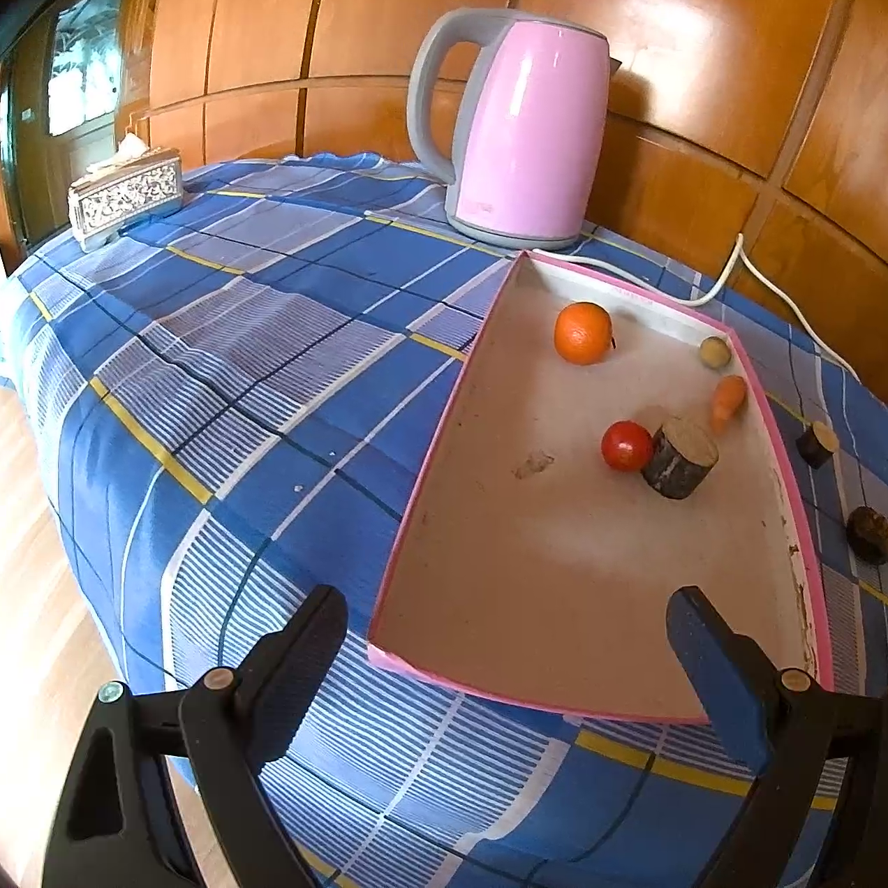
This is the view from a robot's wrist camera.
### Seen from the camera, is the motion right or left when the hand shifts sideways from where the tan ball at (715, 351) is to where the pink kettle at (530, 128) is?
Left.

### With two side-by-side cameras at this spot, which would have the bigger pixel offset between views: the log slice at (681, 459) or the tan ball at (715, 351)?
The log slice.

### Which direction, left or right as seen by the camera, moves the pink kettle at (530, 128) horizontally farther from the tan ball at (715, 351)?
Left.

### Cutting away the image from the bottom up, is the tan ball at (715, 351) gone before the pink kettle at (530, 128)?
Yes.

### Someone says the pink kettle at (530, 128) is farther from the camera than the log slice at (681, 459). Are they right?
Yes.

